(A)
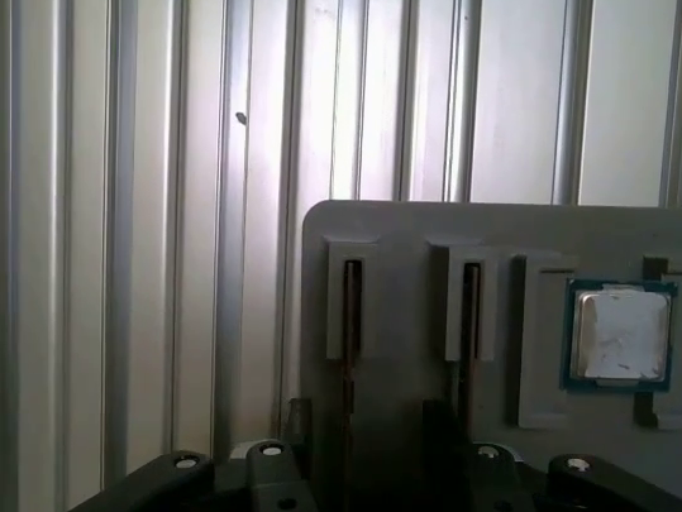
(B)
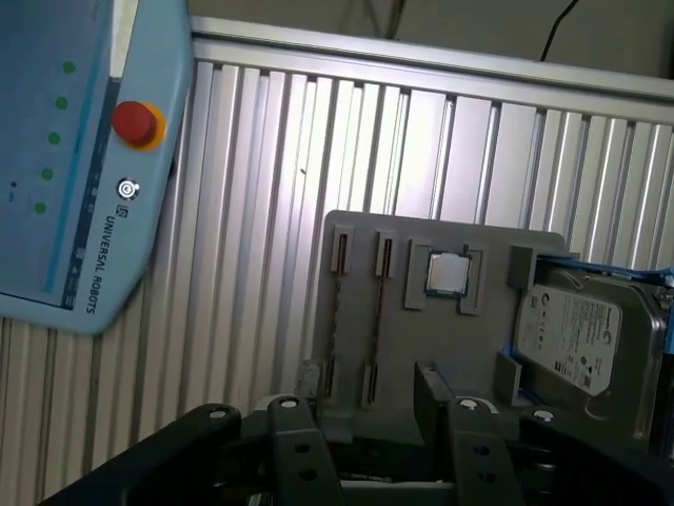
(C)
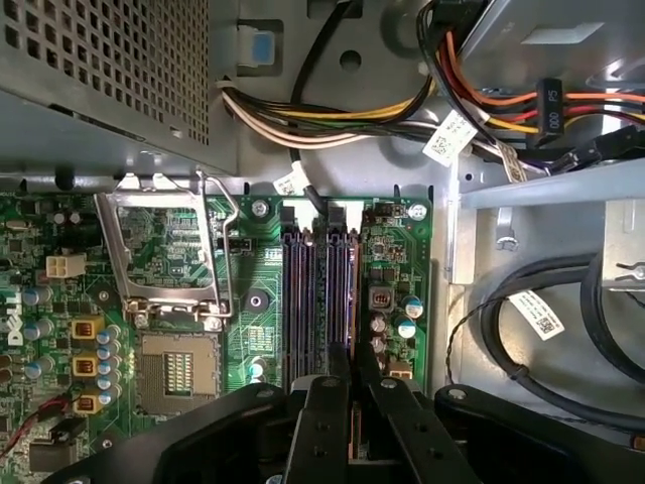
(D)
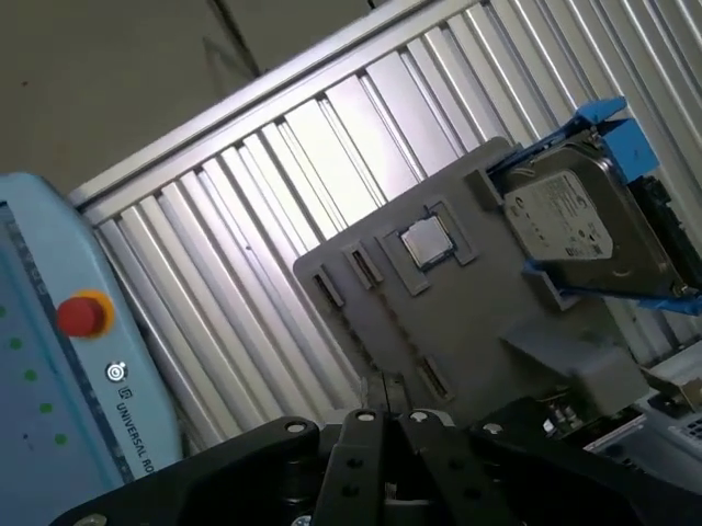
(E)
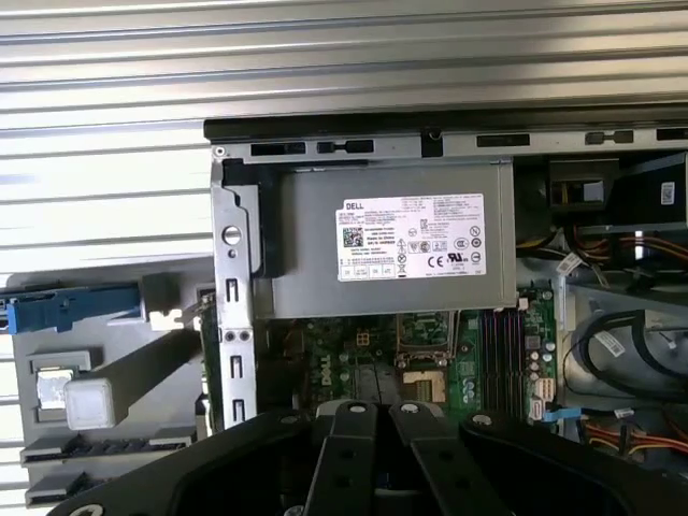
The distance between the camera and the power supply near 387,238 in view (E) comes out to 223mm.
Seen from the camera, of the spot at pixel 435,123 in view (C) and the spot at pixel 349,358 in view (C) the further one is the spot at pixel 435,123 in view (C).
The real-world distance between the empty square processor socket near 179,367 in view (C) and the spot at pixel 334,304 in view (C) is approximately 83mm.
